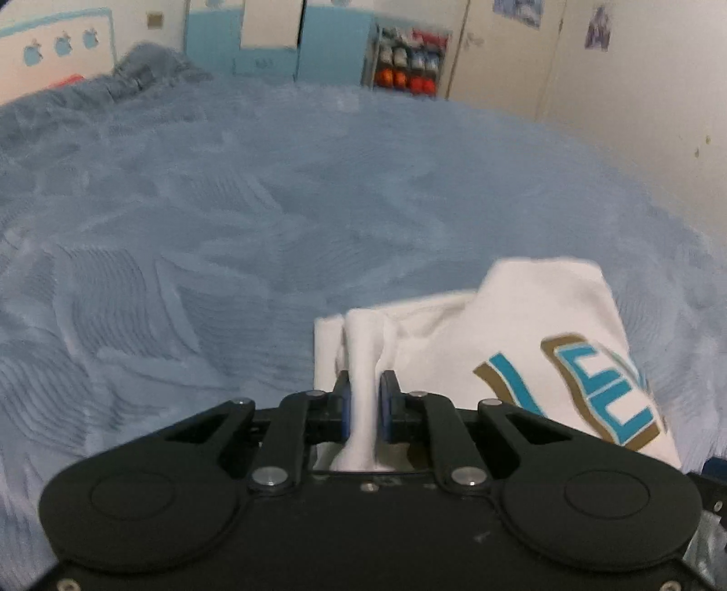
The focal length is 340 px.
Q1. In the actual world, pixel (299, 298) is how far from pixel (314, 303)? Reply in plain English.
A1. The vector from pixel (299, 298) to pixel (314, 303) has a length of 0.011 m.

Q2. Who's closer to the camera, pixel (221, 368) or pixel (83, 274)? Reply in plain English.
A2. Checking pixel (221, 368) against pixel (83, 274), the one with less depth is pixel (221, 368).

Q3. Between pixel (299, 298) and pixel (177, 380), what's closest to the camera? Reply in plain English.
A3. In the comparison between pixel (299, 298) and pixel (177, 380), the closer to the camera is pixel (177, 380).

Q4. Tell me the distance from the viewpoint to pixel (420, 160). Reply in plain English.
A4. The estimated depth of pixel (420, 160) from the camera is 0.482 m.

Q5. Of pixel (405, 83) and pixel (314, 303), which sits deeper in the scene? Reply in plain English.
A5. Ranking pixel (405, 83) and pixel (314, 303) by depth, the farther comes out as pixel (405, 83).

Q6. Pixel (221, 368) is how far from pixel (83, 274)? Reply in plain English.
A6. The distance separating pixel (83, 274) and pixel (221, 368) is roughly 0.167 m.

